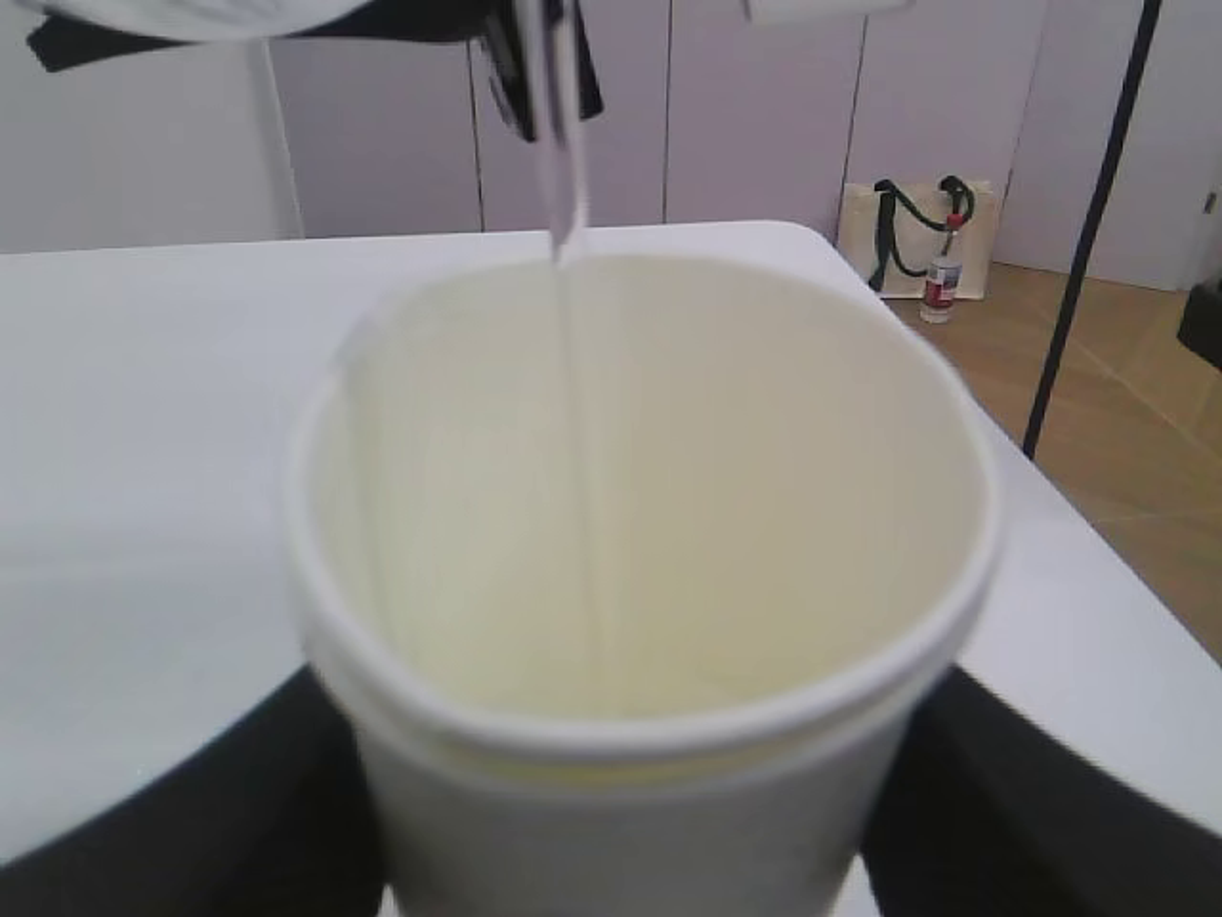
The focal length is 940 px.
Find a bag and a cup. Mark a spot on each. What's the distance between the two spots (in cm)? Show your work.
Bag: pixel (892, 228), depth ≈ 217.7 cm
Cup: pixel (631, 415), depth ≈ 12.3 cm
Gap in the image plane ≈ 79.3 cm
Depth gap = 217.7 - 12.3 = 205.4 cm
Total distance = √(gap in the image plane² + depth gap²) = √(79.3² + 205.4²) = 220.2 cm
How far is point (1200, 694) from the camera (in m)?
0.226
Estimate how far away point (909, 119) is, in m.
2.115
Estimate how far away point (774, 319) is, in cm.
11.2
